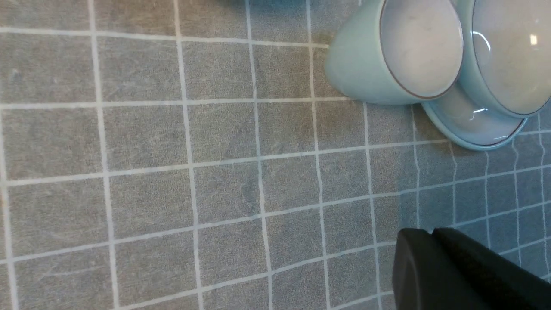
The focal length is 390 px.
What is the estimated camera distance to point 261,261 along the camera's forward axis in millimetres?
268

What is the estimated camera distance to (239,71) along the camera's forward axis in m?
0.26

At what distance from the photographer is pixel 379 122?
31.9cm

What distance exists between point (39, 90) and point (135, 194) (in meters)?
0.07

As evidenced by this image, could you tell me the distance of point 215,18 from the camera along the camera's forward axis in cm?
25.6

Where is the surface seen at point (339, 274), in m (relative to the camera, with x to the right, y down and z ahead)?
(0.048, 0.088, 0.299)

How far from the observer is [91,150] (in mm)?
221

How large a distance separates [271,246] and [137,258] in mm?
89

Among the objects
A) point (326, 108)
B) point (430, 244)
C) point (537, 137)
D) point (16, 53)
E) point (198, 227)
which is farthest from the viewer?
point (537, 137)

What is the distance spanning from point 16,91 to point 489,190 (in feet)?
1.30

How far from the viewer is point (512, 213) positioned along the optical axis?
40.1 cm

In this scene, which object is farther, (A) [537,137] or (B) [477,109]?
(A) [537,137]

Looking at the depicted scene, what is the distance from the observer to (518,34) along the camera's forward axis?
1.059 feet

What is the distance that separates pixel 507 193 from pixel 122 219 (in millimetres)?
366

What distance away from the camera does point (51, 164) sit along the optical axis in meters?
0.21

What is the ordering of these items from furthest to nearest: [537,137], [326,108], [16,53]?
[537,137] > [326,108] > [16,53]

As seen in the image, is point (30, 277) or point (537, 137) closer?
point (30, 277)

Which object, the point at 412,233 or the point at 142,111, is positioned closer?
the point at 412,233

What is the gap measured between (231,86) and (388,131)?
0.14 meters

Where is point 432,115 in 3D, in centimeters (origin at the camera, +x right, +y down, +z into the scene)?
(12.9, -3.7, 32.5)

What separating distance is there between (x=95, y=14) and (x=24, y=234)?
12.7 centimetres

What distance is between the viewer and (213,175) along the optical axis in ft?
0.83

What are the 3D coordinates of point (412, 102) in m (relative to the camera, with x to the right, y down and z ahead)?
(0.087, -0.037, 0.251)
